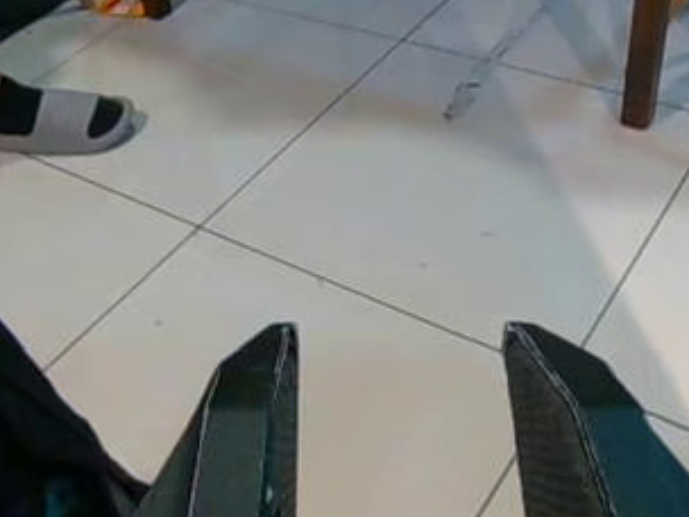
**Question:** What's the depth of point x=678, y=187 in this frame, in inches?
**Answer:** 48 inches.

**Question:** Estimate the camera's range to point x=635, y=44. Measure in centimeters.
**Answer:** 124 centimeters.

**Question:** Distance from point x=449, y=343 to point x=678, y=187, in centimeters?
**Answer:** 40 centimeters.

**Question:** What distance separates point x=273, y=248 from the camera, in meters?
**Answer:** 1.23 meters.

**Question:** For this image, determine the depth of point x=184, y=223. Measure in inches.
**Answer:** 51 inches.

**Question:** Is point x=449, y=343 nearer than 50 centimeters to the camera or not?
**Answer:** No.

